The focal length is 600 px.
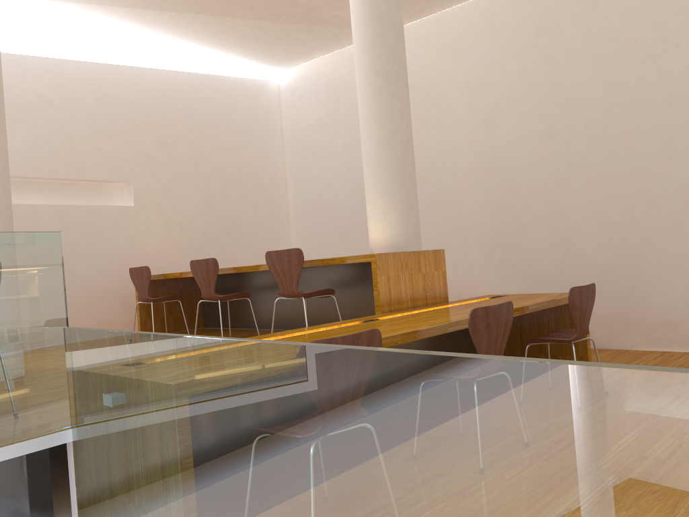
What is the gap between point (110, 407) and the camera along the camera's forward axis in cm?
201

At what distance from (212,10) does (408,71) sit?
2.17 m

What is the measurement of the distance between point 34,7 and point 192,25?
4.89 feet

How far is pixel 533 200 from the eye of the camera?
570cm

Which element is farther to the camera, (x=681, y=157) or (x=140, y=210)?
(x=140, y=210)

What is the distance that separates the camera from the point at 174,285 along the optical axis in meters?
6.21

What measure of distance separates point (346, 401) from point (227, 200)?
6.52m

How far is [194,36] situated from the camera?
6.61 meters

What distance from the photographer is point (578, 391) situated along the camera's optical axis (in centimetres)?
77

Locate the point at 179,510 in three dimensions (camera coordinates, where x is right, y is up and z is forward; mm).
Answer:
(-456, -699, 1655)

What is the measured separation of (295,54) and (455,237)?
10.2ft

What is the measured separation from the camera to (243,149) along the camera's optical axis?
7630 millimetres

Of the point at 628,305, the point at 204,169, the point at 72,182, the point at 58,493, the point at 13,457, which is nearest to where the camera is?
the point at 13,457

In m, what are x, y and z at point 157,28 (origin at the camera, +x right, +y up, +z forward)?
(-1.99, 2.44, 6.34)

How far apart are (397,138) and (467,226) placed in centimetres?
181

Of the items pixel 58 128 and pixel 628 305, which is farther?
pixel 58 128

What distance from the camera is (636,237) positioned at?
5.07 meters

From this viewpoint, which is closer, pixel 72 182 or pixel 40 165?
pixel 40 165

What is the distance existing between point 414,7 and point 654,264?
345 centimetres

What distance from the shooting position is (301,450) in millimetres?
1222

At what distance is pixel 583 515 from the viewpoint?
0.78 metres

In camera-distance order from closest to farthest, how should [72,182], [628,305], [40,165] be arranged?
[628,305], [40,165], [72,182]

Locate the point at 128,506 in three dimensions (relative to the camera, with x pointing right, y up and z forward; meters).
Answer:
(-0.70, -0.80, 1.93)
